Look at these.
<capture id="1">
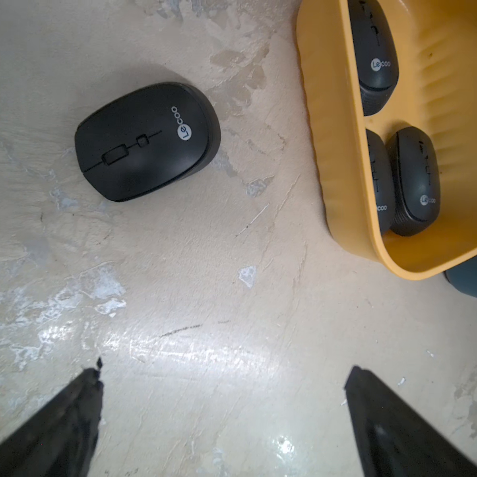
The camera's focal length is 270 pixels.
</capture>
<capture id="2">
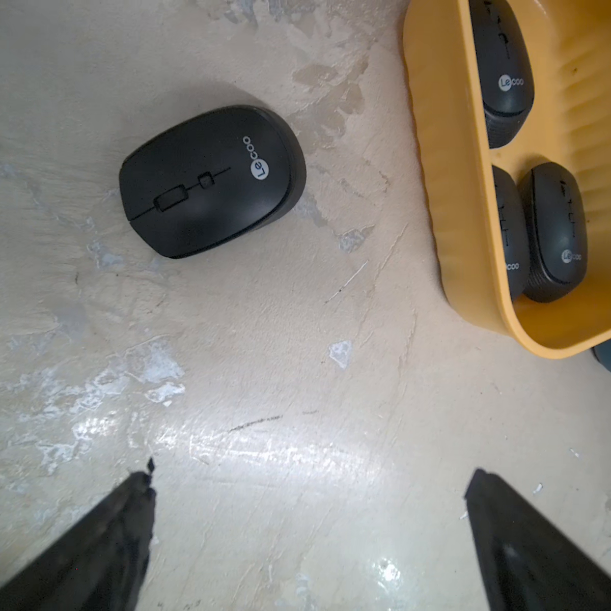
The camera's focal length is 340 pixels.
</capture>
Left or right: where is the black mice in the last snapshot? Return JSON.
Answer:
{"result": "left"}
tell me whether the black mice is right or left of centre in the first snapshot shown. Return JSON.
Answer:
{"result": "left"}
